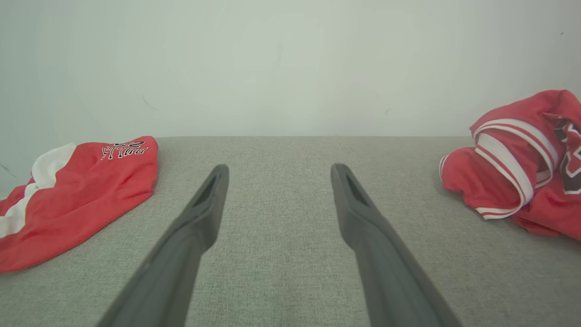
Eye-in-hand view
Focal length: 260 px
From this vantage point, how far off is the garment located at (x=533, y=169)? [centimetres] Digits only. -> 26.9
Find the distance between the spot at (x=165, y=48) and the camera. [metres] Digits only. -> 0.556
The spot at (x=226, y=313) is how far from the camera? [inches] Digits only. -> 7.7
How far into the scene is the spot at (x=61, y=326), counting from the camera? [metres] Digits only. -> 0.177
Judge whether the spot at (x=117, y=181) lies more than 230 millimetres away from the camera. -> yes
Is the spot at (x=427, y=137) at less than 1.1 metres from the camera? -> yes
